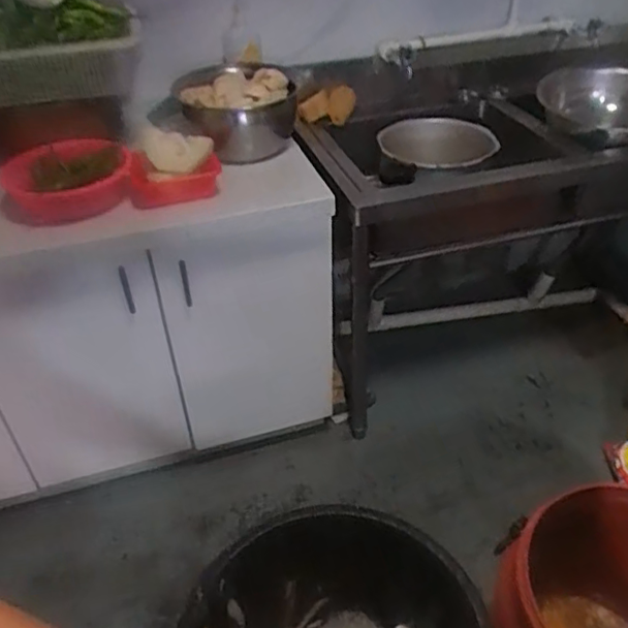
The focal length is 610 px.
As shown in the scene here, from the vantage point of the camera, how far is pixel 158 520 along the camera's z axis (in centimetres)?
164.2

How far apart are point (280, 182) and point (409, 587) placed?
782 mm

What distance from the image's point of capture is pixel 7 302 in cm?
126.3

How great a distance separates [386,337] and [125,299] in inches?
38.66

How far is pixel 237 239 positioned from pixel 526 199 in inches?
29.81

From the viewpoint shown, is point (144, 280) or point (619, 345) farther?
point (619, 345)

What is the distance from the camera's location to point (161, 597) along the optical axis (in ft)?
4.581

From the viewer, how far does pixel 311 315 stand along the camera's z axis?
1454mm

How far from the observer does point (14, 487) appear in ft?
5.097

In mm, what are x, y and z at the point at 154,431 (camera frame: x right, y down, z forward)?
(-423, 311, 1627)

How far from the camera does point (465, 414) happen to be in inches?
76.13

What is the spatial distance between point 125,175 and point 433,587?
0.939 meters

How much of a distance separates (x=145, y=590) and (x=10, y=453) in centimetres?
46.3

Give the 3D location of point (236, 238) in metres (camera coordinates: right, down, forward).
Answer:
(-0.157, -0.153, 1.236)

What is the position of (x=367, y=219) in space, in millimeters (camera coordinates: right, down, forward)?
(123, -219, 1419)

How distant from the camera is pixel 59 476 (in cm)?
159.0

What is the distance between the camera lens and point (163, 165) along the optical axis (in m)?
1.252

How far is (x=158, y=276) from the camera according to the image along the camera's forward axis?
4.226ft

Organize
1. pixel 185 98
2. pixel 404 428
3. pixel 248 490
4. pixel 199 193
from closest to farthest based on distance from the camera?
pixel 199 193 → pixel 185 98 → pixel 248 490 → pixel 404 428

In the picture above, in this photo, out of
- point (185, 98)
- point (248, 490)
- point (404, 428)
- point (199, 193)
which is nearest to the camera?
point (199, 193)

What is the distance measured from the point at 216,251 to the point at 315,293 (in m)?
0.263

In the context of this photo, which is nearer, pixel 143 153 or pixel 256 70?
pixel 143 153
